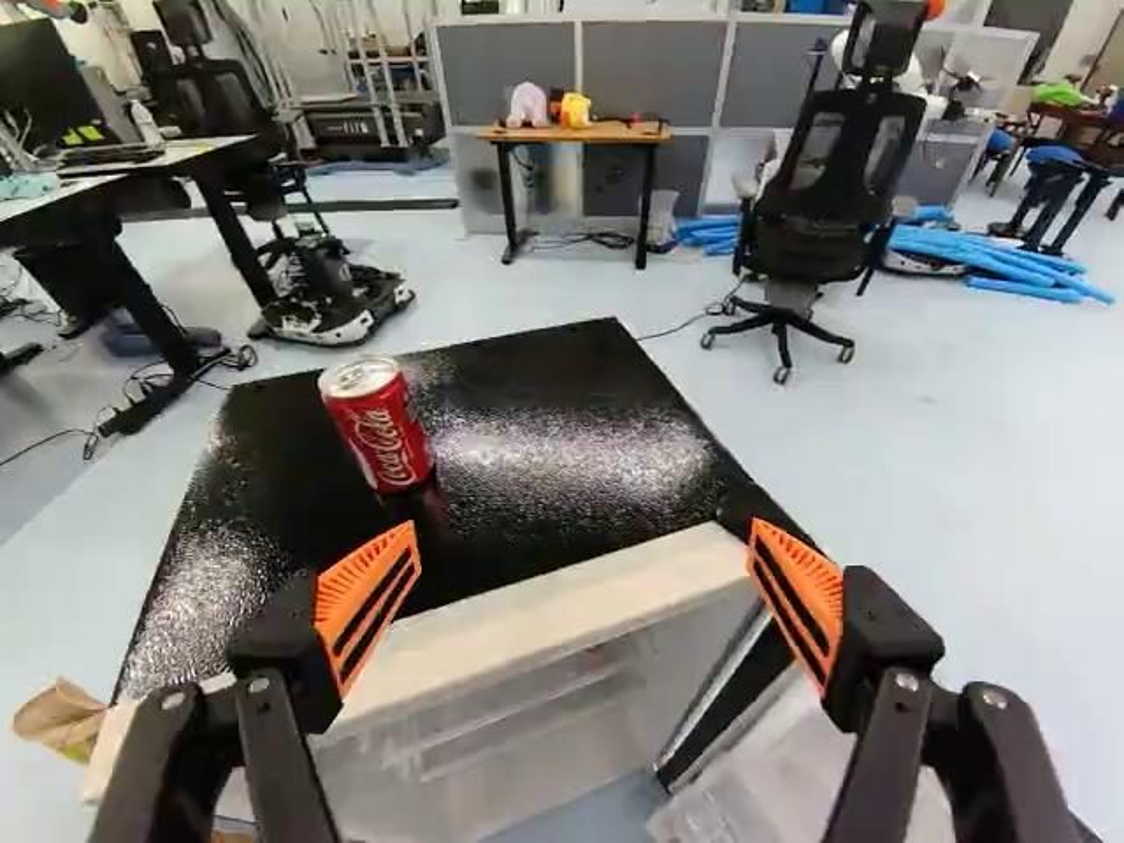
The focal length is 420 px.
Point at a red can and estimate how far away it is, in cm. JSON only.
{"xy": [364, 394], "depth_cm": 29.1}
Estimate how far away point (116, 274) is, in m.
1.414
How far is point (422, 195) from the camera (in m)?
3.816
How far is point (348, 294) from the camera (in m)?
2.068
